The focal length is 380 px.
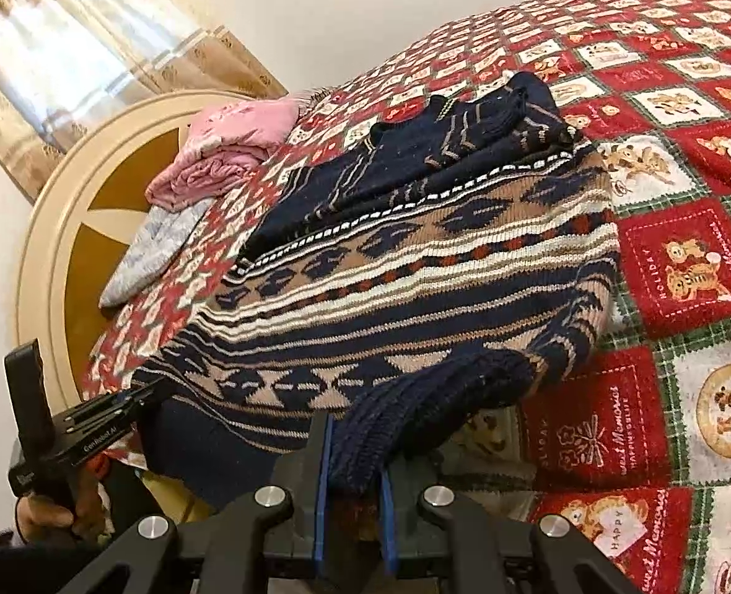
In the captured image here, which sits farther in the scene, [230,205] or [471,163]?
[230,205]

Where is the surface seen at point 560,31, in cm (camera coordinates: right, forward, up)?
(37.1, 51.9, 50.6)

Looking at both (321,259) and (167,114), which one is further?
(167,114)

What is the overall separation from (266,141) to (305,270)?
0.880m

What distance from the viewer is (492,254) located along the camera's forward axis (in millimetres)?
258

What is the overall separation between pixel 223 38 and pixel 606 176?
2.189 meters

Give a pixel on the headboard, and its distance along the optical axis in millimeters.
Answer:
(53, 244), 899 millimeters

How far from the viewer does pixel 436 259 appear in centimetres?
28.7

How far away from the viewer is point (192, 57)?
151.9 cm

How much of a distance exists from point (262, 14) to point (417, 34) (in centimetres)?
92.0

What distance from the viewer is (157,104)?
4.264 feet

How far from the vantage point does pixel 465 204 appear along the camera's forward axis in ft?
1.007

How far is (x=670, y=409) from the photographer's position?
15.1 centimetres

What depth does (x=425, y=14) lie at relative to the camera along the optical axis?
173.5 cm

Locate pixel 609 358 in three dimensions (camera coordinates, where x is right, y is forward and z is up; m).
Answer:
(0.141, 0.185, -0.033)

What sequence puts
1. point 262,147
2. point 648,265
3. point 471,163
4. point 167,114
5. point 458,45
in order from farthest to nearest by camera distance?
point 167,114, point 262,147, point 458,45, point 471,163, point 648,265

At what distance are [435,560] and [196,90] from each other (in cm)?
194.5

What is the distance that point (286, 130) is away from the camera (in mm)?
1240
